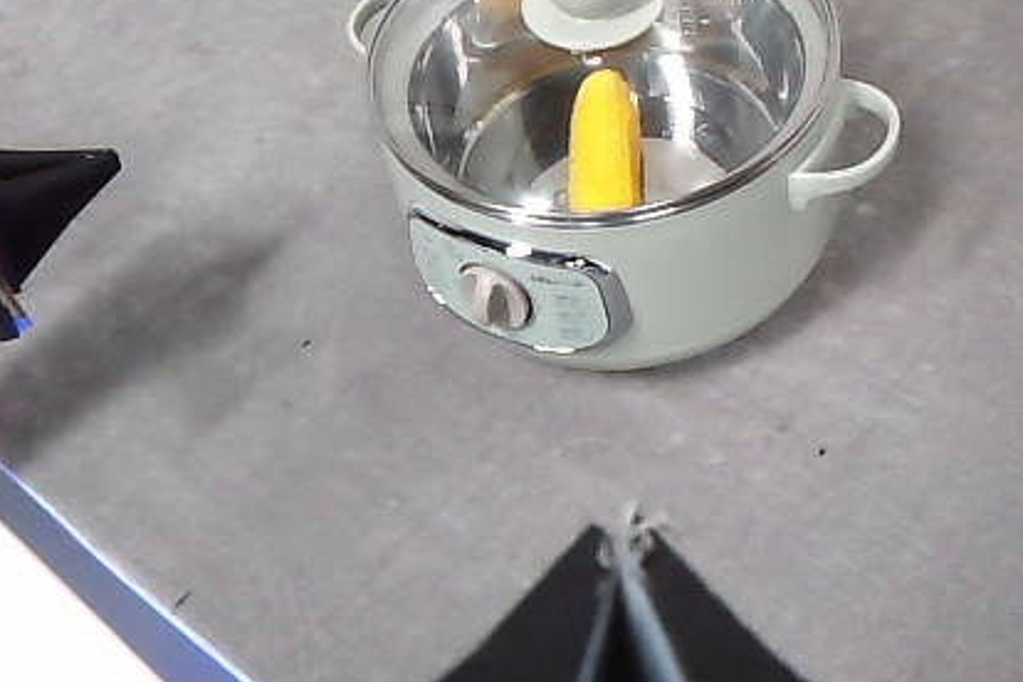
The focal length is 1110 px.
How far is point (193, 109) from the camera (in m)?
0.76
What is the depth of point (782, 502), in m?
0.55
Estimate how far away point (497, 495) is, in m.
0.57
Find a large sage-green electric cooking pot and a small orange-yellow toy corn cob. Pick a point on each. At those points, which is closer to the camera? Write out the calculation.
Large sage-green electric cooking pot: pixel (636, 275), depth ≈ 51.7 cm
Small orange-yellow toy corn cob: pixel (604, 144), depth ≈ 59.8 cm
Depths: 51.7 < 59.8
Answer: large sage-green electric cooking pot
